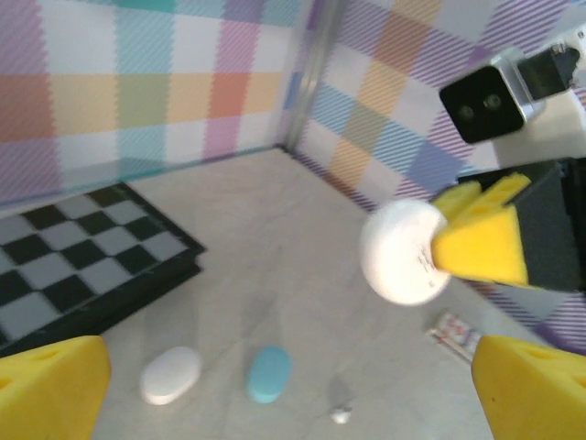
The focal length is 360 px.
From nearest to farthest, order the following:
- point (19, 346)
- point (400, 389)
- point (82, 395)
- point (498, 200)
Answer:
1. point (82, 395)
2. point (498, 200)
3. point (19, 346)
4. point (400, 389)

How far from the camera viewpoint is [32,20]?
0.41 meters

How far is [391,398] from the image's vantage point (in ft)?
1.38

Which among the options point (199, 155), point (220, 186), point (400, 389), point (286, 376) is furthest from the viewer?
point (199, 155)

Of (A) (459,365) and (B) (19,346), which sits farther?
(A) (459,365)

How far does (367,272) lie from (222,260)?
38.3 centimetres

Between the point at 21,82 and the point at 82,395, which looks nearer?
the point at 82,395

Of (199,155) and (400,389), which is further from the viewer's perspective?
(199,155)

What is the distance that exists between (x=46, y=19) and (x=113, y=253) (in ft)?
0.95

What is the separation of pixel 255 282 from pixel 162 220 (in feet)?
0.50

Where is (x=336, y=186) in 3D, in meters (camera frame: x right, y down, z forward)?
(0.117, -0.083, 0.868)

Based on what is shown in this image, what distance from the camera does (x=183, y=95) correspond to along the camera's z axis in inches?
24.42

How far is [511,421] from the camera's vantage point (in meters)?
0.08

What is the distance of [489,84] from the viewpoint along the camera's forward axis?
190mm

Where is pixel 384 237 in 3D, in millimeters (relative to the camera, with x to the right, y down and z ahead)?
(41, 7, 154)

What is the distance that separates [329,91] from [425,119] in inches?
9.10

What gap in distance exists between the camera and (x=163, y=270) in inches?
16.62

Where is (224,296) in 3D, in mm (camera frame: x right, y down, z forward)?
(-82, 98, 470)

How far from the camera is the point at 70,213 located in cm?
45.0

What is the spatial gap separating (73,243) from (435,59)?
64.7cm

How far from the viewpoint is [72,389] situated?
7.7 centimetres

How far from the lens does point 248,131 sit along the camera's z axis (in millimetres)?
793

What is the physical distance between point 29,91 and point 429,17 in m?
0.64
